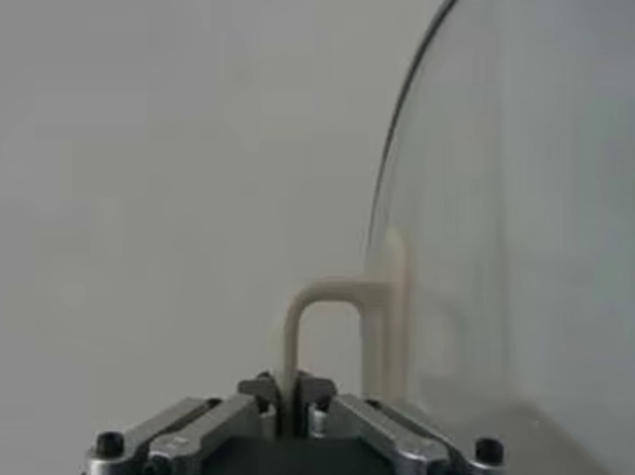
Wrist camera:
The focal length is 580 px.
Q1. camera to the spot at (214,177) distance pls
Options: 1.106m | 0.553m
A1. 0.553m

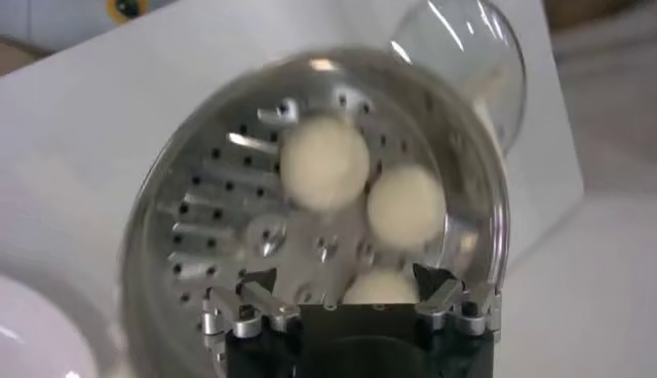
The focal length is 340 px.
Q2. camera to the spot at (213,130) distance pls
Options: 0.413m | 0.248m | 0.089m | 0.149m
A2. 0.248m

